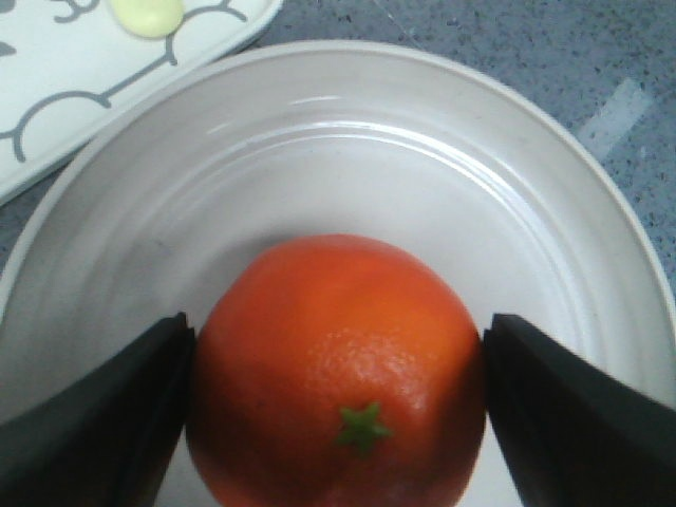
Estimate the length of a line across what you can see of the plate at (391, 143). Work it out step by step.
Physical size ≈ 18.0 cm
Opposite edges: (23, 232), (637, 221)
Size in the image = sqrt((637 - 23)^2 + (232 - 221)^2) = 614 px
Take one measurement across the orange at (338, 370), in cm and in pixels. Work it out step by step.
Physical size ≈ 5.9 cm
Opposite edges: (193, 370), (482, 370)
Size in the image = 482 - 193 = 289 px
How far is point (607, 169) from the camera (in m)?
0.21
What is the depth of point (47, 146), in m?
0.16
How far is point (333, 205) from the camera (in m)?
0.18
